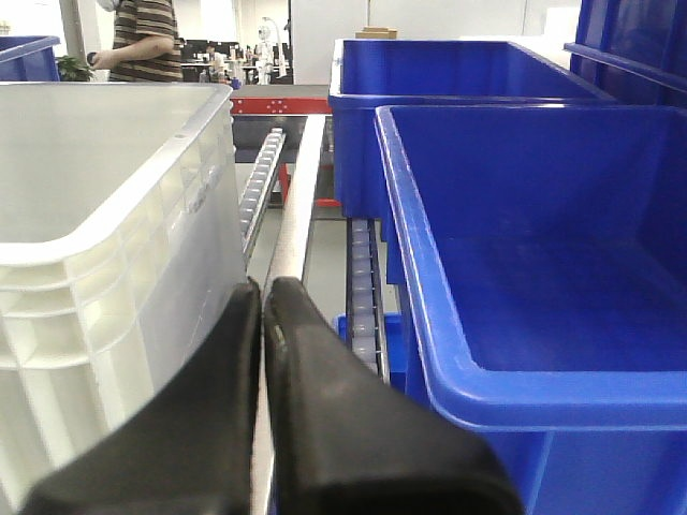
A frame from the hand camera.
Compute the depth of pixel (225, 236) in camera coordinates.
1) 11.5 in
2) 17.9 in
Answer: 2
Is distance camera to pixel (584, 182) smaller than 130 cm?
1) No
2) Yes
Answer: 2
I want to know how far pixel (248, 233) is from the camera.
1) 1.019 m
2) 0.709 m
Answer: 2
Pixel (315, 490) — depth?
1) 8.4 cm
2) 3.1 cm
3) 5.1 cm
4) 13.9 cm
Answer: 3
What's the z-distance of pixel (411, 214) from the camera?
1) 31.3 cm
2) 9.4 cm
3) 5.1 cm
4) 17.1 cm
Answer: 1
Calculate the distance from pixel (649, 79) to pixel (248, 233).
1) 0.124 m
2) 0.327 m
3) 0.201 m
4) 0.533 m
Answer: 4
